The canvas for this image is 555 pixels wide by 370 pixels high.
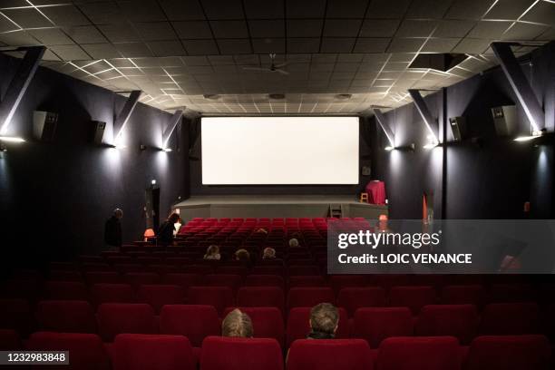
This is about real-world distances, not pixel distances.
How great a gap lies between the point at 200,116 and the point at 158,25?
448 inches

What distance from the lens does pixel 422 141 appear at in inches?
432

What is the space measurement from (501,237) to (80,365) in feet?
25.1

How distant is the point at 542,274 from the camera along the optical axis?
20.1 feet

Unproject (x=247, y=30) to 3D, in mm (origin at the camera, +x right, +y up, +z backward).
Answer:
(-466, 2372, -5582)

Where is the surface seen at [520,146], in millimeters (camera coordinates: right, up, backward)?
(4443, 706, -6664)

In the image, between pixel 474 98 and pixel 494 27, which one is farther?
pixel 474 98

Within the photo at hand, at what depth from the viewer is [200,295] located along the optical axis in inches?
141

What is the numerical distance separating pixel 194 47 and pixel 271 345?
5.64 meters

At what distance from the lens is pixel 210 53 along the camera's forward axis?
21.6ft

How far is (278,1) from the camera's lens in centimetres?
468

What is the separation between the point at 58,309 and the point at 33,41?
4908 mm

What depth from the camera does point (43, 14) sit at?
493cm

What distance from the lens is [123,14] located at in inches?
198

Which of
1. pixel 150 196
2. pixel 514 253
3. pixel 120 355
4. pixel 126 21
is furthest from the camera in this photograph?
pixel 150 196

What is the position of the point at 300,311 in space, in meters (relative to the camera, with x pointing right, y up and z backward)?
(0.19, -1.02, -2.93)

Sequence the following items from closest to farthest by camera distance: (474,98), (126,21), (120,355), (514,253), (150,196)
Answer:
1. (120,355)
2. (126,21)
3. (514,253)
4. (474,98)
5. (150,196)

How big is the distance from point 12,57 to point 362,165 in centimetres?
1416

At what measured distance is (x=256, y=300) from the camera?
3570 millimetres

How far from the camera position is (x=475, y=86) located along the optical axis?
816 cm

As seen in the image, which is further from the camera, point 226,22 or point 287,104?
point 287,104

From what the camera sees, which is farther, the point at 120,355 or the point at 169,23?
the point at 169,23

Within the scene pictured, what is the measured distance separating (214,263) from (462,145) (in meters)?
6.60
